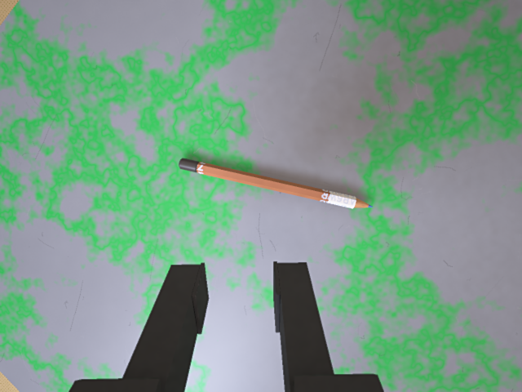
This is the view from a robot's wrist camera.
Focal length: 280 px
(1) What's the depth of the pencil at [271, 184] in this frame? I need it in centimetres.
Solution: 18.3 cm
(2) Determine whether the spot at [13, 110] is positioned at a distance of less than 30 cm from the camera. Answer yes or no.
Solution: yes
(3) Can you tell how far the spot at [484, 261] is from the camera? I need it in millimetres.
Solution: 180 mm
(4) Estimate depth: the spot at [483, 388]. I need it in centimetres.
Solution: 18.6 cm
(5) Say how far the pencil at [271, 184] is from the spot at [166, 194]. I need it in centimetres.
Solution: 7.6 cm
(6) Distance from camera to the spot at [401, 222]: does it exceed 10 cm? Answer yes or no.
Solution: yes
